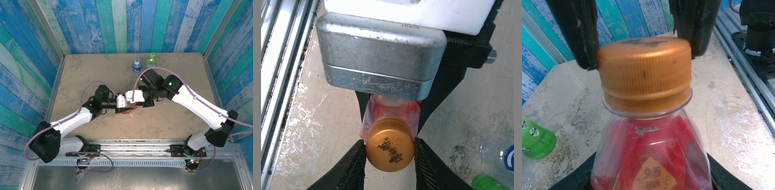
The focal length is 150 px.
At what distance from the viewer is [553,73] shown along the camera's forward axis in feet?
2.219

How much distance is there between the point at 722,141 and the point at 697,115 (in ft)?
0.220

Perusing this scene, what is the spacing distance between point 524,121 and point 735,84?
0.455 metres

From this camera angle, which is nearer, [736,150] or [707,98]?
[736,150]

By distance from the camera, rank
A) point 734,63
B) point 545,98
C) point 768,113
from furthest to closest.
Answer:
point 545,98 > point 734,63 > point 768,113

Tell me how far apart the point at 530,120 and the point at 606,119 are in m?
0.161

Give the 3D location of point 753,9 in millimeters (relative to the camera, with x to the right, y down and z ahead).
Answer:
(198, -163, 290)

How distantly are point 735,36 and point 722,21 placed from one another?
5.32 inches

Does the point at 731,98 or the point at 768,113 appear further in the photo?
the point at 731,98

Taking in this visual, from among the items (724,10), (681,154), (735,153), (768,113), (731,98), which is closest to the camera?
(681,154)

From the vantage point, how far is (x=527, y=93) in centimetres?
60.7

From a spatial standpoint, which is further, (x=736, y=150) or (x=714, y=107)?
(x=714, y=107)

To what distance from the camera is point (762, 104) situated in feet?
0.952

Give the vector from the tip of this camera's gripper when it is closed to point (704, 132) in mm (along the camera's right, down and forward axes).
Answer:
(100, 34, 186)

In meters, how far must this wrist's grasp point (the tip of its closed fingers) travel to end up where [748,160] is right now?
0.210

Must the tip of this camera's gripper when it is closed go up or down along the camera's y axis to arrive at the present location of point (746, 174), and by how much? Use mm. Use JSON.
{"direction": "down", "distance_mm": 80}

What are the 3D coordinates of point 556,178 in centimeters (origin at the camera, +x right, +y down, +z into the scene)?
(-19.0, 16.9, 31.1)

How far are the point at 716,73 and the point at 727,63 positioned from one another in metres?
0.045

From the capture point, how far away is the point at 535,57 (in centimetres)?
67.1

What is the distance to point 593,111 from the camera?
16.42 inches

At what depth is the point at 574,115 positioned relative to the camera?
17.00 inches

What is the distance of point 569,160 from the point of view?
33.2 centimetres

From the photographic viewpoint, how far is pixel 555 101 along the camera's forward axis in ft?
1.689

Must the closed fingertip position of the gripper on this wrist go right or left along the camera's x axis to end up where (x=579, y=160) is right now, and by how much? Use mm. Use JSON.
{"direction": "left", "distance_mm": 147}

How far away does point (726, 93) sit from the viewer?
32.5 cm

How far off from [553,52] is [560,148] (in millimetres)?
568

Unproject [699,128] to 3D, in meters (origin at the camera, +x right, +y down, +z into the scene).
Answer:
(0.094, 0.062, 0.289)
